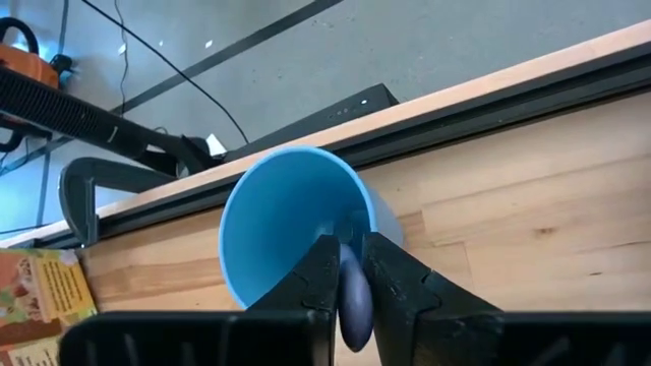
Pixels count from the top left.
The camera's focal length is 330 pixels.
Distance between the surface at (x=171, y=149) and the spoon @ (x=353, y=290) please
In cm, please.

around 140.0 centimeters

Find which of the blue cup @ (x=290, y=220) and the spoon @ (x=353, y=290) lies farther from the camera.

the blue cup

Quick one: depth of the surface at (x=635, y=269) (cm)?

around 16.5 centimeters

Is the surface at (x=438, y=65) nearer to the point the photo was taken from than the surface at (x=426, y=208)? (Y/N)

N

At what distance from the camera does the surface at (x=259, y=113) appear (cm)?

around 140.8 centimeters

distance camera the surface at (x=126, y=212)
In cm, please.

around 33.5 centimeters

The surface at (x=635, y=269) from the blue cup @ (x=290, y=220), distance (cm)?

around 18.0 centimeters

